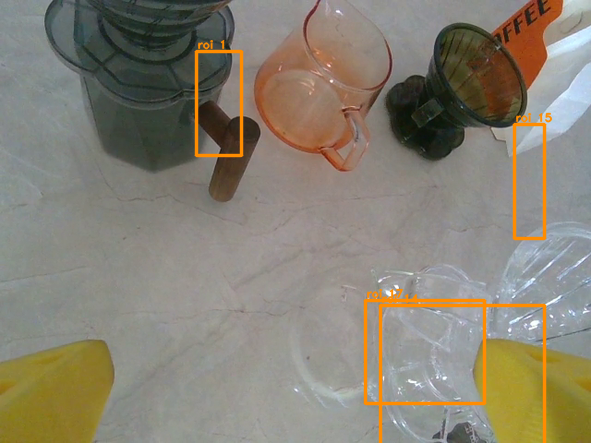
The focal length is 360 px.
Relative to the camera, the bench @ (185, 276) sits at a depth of two hundred sixty-two millimetres.
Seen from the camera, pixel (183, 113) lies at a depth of two hundred thirteen millimetres.
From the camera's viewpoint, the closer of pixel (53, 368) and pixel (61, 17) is pixel (53, 368).
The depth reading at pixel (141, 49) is one hundred eighty-nine millimetres.
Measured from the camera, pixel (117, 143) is two hundred forty-seven millimetres away.
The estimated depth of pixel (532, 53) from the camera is three hundred eighty-one millimetres.
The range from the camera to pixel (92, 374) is eighty-six millimetres.
